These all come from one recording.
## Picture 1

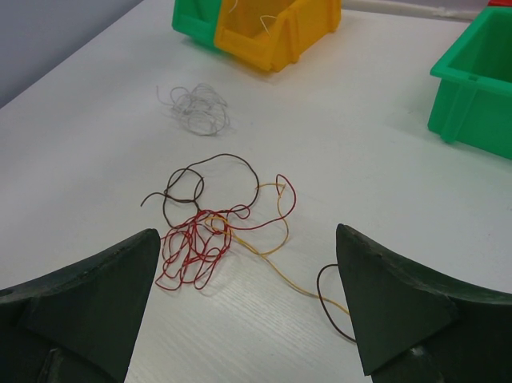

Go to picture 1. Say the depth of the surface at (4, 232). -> The camera is 39 cm from the surface at (4, 232).
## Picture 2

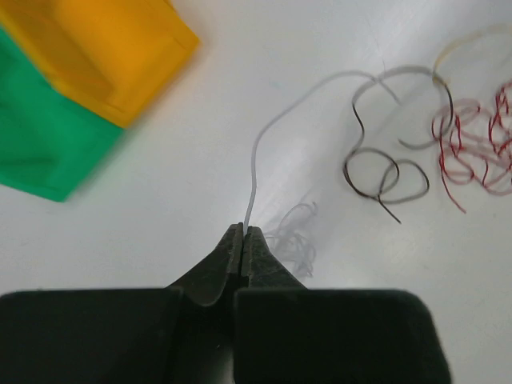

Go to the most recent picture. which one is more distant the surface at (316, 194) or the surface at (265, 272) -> The surface at (316, 194) is further.
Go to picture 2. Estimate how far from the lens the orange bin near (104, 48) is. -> Around 36 cm.
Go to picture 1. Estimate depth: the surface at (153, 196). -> It's about 37 cm away.
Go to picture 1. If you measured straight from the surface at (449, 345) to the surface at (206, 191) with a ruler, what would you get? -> Close to 32 cm.
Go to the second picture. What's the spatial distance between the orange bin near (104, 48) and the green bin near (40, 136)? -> Somewhere around 14 cm.
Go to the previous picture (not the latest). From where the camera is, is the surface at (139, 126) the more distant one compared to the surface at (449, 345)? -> yes
